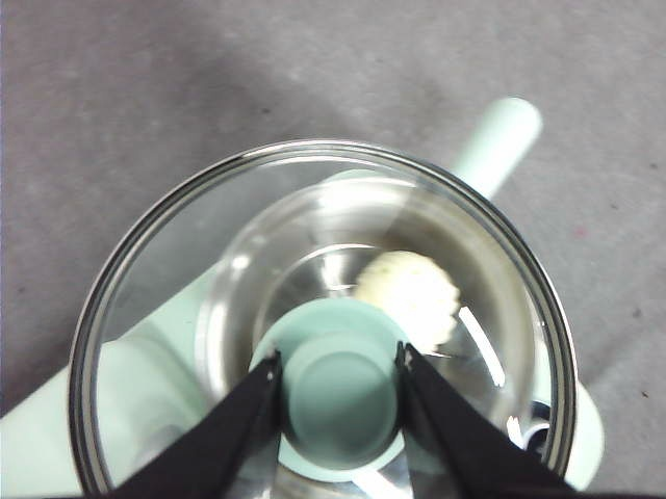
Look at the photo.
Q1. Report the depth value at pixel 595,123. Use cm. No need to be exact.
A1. 40 centimeters

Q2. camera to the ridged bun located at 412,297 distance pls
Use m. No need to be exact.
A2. 0.18 meters

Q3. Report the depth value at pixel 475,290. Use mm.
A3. 167 millimeters

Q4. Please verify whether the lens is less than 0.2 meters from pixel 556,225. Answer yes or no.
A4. No

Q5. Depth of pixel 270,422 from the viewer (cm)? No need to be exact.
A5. 10 centimeters

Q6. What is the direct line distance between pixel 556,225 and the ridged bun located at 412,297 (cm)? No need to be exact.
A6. 26 centimeters

